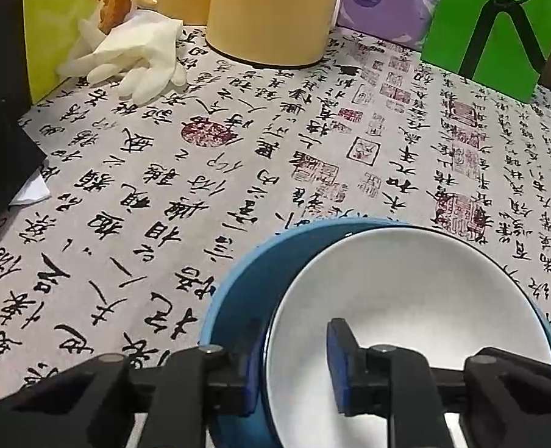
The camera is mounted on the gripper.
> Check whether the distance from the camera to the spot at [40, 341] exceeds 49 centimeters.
No
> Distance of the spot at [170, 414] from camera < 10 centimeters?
Yes
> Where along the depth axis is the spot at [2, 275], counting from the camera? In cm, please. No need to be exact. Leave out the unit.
23
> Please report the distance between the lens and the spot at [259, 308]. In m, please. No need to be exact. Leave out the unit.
0.17
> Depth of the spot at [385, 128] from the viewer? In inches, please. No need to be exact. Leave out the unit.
16
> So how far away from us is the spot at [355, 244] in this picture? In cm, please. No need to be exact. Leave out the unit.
17
